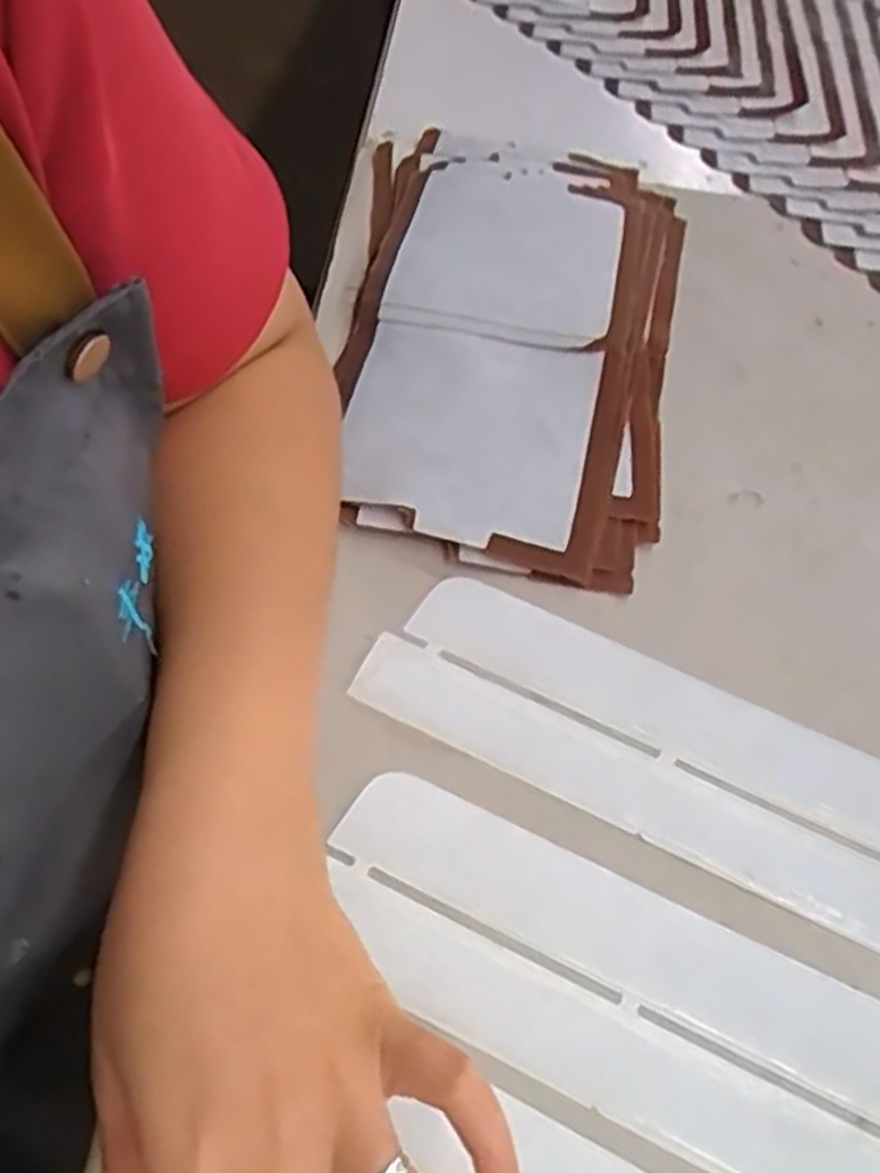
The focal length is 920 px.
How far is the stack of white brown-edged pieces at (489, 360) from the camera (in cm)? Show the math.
Endpoints: (504, 147), (504, 571)
Real size ≈ 20.6 cm
Size in pixels = 571 − 147 = 424 px
Distance from the camera = focal length × real size / size in pixels = 920 × 20.6 / 424 = 44.7 cm
